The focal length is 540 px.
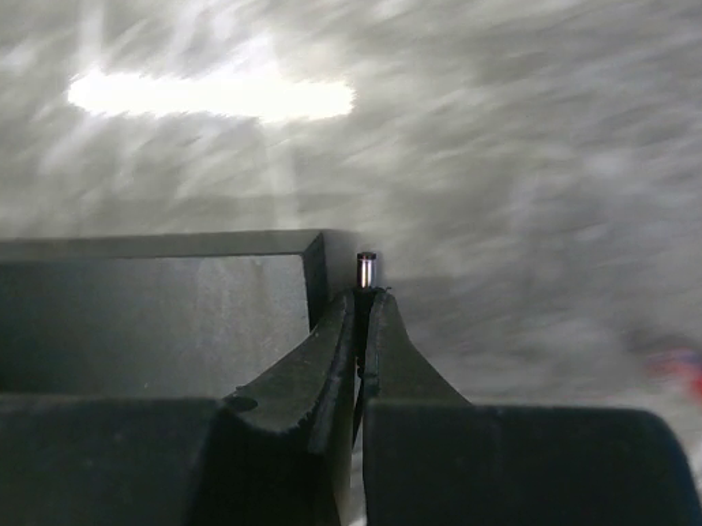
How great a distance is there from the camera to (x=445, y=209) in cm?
14.3

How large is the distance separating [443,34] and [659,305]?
93 millimetres

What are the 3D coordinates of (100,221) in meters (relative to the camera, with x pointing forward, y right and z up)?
(0.159, -0.073, 0.012)

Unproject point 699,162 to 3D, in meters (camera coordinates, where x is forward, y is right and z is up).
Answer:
(0.130, 0.089, 0.025)

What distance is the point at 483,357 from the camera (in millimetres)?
154

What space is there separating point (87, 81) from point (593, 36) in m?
0.133

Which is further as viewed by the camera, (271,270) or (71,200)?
(71,200)

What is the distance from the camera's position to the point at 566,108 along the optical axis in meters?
0.131

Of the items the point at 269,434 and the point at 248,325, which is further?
the point at 248,325

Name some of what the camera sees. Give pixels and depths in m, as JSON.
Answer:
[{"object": "thin plug", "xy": [365, 270], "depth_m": 0.148}]

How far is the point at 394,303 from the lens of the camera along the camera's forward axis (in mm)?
134

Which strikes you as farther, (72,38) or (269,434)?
(72,38)

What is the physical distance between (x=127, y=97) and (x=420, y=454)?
0.471 feet

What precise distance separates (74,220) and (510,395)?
0.451 feet

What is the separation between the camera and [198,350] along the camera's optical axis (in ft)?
0.485

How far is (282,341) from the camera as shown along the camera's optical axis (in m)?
0.142

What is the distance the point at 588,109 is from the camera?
0.130 meters

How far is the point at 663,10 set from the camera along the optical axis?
0.398 feet
